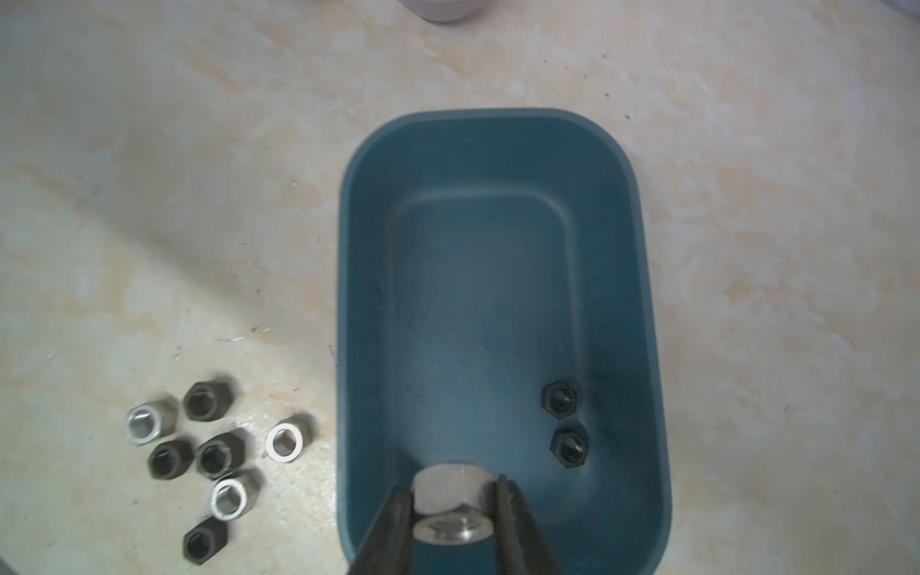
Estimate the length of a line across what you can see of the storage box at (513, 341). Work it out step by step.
Physical size ~ 16.3 cm
Edge pixels: (337, 341), (656, 341)
Size in pixels = 656 - 337 = 319 px
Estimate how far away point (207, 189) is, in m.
0.246
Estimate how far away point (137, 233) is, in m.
0.242
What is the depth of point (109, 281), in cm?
23.8
